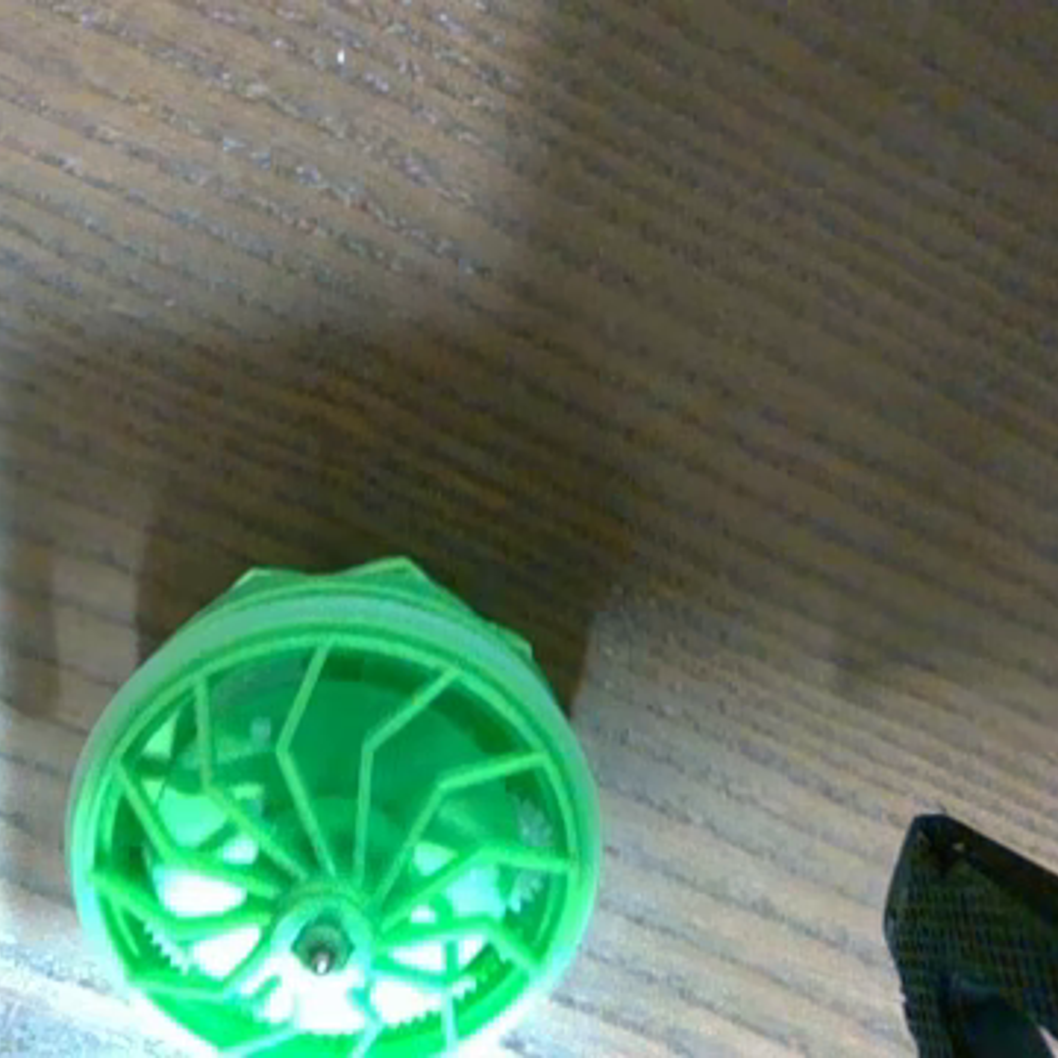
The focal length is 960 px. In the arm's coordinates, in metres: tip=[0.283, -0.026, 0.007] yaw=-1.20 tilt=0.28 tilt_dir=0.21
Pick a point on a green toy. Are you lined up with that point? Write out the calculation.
Green toy: at (333, 850)
Going straight down, the gripper lands at: (409, 868)
Error right in the image ~ -0.007 m
Error up in the image ~ 0.005 m
Image right, in the arm's axes = (cos(yaw), sin(yaw)) = (cos(-1.20), sin(-1.20)) = (0.362, -0.932)
Image up, in the arm's axes = (-sin(yaw), cos(yaw)) = (0.932, 0.362)
Move = error right * image right + error up * image up = -0.007 * (0.362, -0.932) + 0.005 * (0.932, 0.362) = (0.002, 0.008) m
New position = tip + move = (0.283, -0.026) + (0.002, 0.008) = (0.285, -0.018) m
Distance to move = sqrt(0.002**2 + 0.008**2) = 0.008 m
Lined up (within 0.02 m)? 0.008 < 0.02, so yes
